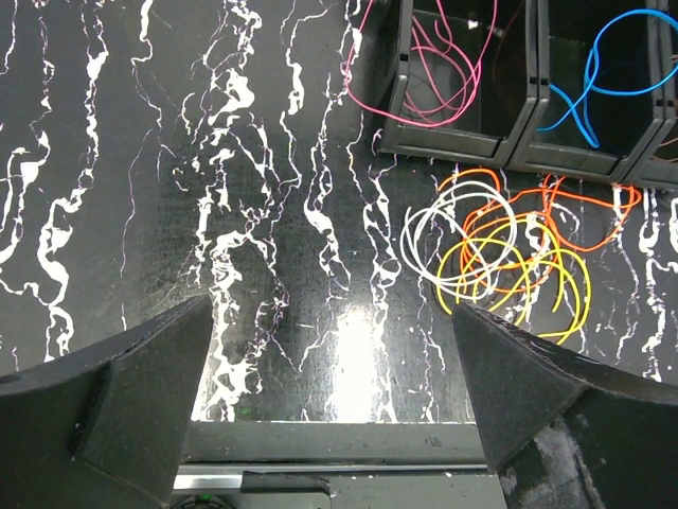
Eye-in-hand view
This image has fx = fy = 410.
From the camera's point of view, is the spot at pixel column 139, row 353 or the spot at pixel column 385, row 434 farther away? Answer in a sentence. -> The spot at pixel column 385, row 434 is the more distant one.
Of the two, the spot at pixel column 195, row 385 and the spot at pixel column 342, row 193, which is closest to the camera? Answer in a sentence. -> Pretty sure it's the spot at pixel column 195, row 385.
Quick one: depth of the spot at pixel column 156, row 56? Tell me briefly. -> About 37.1 cm.
